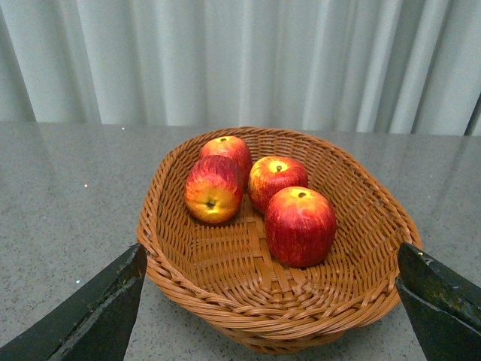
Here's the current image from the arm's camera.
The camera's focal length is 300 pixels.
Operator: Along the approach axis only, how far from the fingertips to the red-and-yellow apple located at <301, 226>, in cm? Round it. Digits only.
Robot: 13
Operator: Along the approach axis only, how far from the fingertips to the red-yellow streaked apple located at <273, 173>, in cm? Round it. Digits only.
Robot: 22
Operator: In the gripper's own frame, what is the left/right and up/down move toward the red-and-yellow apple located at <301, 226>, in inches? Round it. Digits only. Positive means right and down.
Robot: [2, 4]
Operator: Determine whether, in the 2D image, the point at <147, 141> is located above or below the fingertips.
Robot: above
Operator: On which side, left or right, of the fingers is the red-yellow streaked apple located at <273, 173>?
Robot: right
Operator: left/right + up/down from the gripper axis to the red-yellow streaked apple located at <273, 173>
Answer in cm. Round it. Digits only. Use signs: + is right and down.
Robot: [3, 9]
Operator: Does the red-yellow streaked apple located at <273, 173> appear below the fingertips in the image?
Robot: no
